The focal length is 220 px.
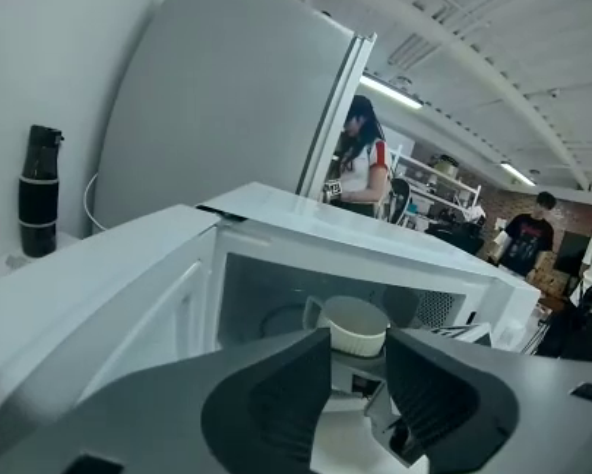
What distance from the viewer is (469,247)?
213.6cm

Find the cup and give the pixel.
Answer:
(353,324)

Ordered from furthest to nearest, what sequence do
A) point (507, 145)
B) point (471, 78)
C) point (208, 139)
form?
1. point (507, 145)
2. point (471, 78)
3. point (208, 139)

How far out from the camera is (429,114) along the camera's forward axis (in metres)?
3.09

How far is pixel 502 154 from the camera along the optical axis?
313.1cm

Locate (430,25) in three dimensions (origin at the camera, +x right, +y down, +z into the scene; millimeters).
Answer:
(1116, -2028, 1288)

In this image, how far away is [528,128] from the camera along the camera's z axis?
1878 mm

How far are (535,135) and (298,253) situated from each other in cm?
428.7

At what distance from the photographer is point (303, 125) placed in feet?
1.72

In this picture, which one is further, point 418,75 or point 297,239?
point 418,75

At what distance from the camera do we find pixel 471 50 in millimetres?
1325

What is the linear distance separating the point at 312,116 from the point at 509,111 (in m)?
3.52

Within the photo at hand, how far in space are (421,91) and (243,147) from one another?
3.65 metres

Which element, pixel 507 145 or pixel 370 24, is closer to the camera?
pixel 370 24

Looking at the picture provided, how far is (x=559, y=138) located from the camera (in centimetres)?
155.6

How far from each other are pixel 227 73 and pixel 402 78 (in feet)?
8.48

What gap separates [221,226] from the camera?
0.18 m

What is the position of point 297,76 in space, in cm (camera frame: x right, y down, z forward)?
(-1.8, -39.2, 48.0)
